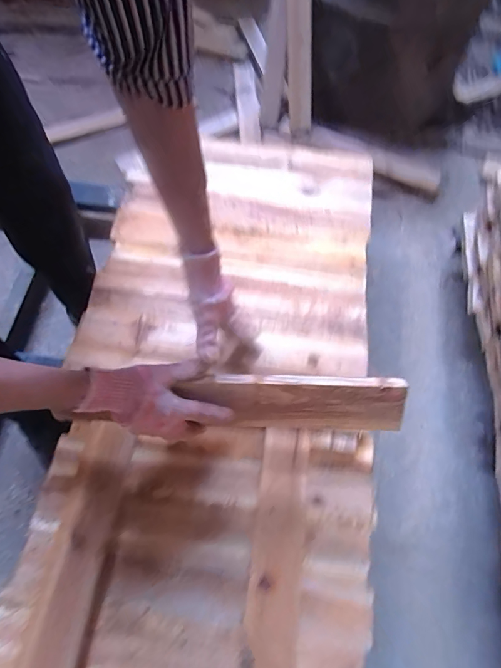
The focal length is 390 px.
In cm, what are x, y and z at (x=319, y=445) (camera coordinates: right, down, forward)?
(10.9, 17.6, 60.9)

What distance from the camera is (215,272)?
0.481 metres

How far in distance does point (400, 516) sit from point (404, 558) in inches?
2.98

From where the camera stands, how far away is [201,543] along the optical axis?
56.1 centimetres

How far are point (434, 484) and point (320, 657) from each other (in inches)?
16.81

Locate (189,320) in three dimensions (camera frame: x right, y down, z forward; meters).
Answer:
(-0.103, -0.023, 0.655)

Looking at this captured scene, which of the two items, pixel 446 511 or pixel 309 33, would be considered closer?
pixel 446 511

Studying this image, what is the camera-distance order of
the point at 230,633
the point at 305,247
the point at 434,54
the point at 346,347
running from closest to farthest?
the point at 230,633 → the point at 346,347 → the point at 305,247 → the point at 434,54

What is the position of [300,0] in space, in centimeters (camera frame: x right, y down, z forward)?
(13.1, -87.6, 102.0)

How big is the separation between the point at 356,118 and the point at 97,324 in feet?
3.295

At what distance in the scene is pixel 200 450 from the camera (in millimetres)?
627

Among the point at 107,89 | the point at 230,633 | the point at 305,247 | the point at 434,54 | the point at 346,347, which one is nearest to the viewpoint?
the point at 230,633

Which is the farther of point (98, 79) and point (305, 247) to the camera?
point (98, 79)

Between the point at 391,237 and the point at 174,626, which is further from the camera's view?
the point at 391,237

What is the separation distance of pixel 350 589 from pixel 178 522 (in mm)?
264

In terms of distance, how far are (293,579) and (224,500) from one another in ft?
0.463

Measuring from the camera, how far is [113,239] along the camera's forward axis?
71.7 cm

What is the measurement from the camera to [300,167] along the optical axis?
0.807 m

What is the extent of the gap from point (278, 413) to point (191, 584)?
278 mm

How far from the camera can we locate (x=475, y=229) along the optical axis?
869mm

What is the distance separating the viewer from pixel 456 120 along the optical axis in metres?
1.257

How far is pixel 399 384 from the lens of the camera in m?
0.469

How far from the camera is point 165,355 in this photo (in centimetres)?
63.6
